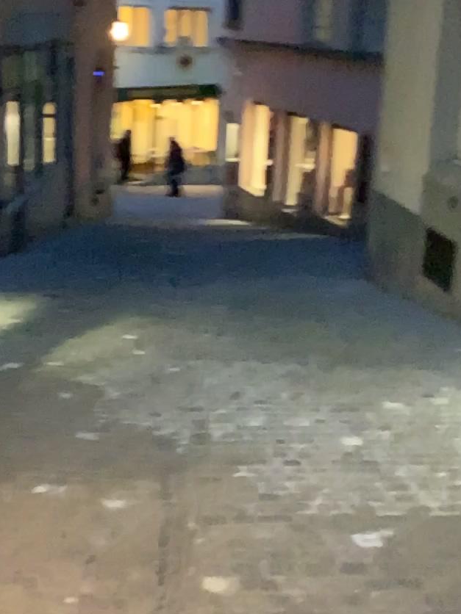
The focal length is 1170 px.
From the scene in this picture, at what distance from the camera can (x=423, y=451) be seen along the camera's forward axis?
4684 mm

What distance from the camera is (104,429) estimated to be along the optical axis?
4859 millimetres

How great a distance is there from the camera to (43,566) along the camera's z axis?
10.8 ft

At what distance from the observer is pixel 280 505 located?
13.0 feet

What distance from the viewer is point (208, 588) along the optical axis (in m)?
3.23
